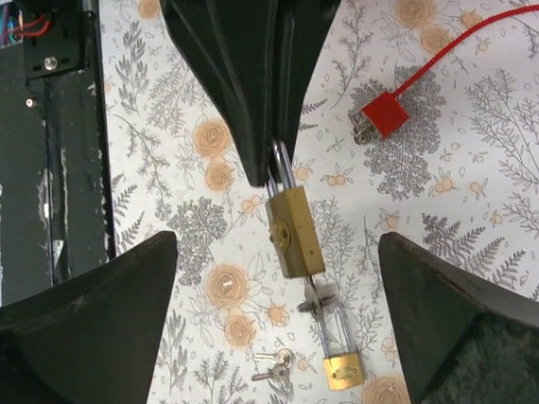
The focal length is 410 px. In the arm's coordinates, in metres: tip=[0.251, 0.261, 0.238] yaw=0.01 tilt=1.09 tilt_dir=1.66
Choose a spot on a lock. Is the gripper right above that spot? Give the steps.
Lock: pixel (341, 363)
Where the gripper would land: (277, 241)
Gap right in the image ≈ 0.018 m
Gap up in the image ≈ -0.084 m
Image right, in the arm's axes = (cos(yaw), sin(yaw)) = (cos(0.01), sin(0.01)) = (1.000, 0.010)
Image up, in the arm's axes = (-sin(yaw), cos(yaw)) = (-0.010, 1.000)
Move = gap right × image right + gap up × image up = 0.018 × (1.000, 0.010) + (-0.084) × (-0.010, 1.000) = (0.019, -0.084) m
Target = tip + move = (0.251, 0.261) + (0.019, -0.084) = (0.270, 0.177) m
Distance to move = √(0.019² + (-0.084)²) = 0.086 m
Lined up (within 0.02 m)? 0.086 ≥ 0.02, so no
